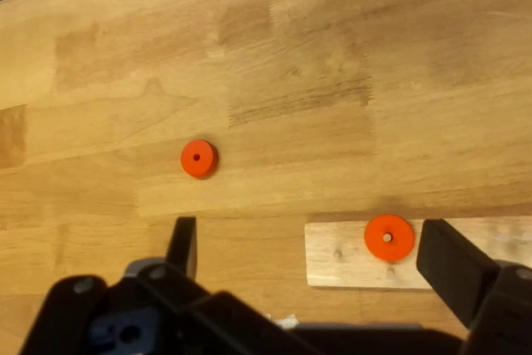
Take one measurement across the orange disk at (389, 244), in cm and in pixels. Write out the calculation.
Actual span ≈ 3.7 cm
Edges: (389, 214), (389, 261)
Span in the image = 261 - 214 = 47 px
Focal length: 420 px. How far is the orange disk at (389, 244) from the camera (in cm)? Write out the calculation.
Depth = focal length · actual span / span in the image = 420 · 3.7 / 47 = 33.1 cm
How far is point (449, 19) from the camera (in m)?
0.348
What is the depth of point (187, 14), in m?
0.440
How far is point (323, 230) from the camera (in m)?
0.359
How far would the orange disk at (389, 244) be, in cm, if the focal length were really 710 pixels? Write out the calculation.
Depth = focal length · actual span / span in the image = 710 · 3.7 / 47 = 55.9 cm
